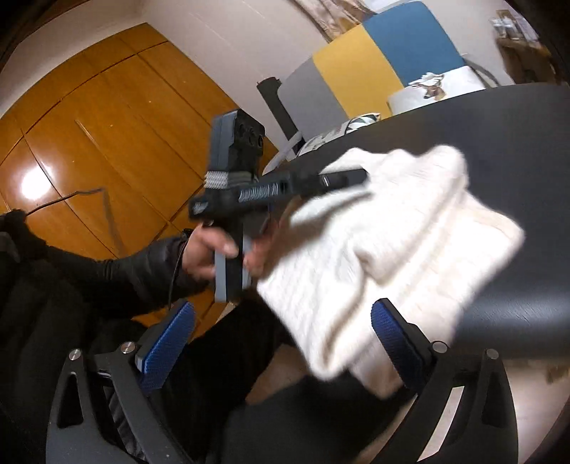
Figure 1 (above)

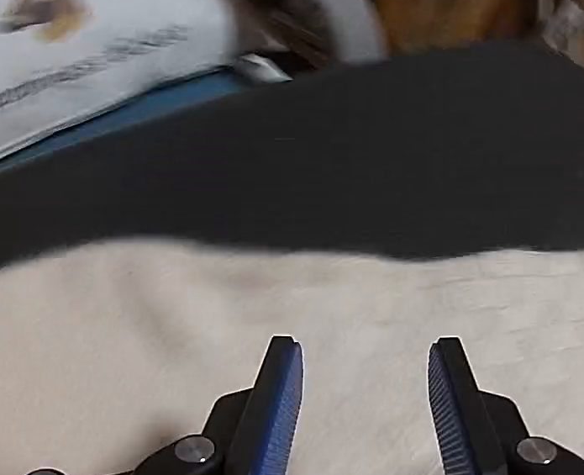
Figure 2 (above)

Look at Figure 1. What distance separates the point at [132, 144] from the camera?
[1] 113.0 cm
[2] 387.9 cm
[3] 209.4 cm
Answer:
[1]
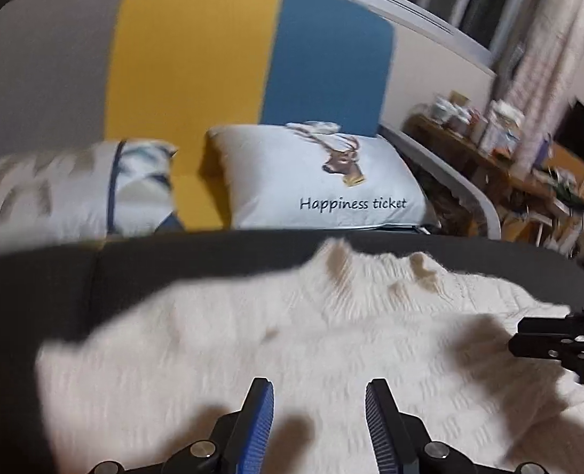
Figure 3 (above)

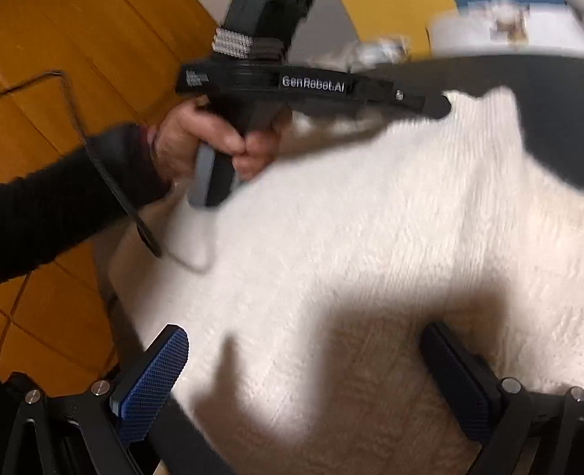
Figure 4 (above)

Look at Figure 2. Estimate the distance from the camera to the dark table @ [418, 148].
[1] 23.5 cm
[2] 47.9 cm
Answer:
[1]
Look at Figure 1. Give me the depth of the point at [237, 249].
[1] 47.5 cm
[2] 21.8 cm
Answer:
[2]
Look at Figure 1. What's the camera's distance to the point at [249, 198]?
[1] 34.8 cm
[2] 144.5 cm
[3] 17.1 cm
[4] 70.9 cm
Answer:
[3]
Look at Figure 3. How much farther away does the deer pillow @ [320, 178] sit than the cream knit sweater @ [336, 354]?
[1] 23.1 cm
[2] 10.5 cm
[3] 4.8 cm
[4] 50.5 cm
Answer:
[4]
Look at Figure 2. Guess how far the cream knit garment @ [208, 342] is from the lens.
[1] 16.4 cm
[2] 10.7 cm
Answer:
[1]
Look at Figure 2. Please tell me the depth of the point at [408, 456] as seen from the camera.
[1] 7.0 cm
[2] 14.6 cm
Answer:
[2]
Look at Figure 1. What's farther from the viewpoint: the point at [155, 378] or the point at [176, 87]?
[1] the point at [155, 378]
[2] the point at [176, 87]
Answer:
[2]
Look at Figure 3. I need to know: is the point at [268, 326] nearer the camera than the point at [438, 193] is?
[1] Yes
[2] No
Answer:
[1]
